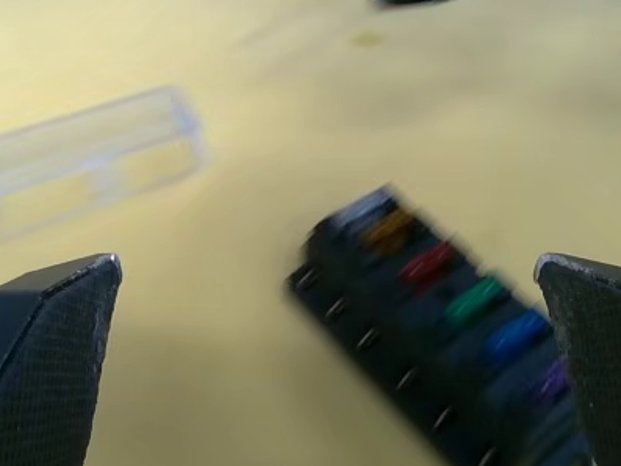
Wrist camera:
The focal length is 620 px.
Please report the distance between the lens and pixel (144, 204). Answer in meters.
about 0.242 m
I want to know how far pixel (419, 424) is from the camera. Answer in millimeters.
about 171 mm
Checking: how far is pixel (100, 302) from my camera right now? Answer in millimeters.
about 91 mm
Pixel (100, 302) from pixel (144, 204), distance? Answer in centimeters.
about 15.6 cm
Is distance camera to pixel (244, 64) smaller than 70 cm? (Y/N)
Y
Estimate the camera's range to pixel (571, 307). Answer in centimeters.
about 9.5 cm
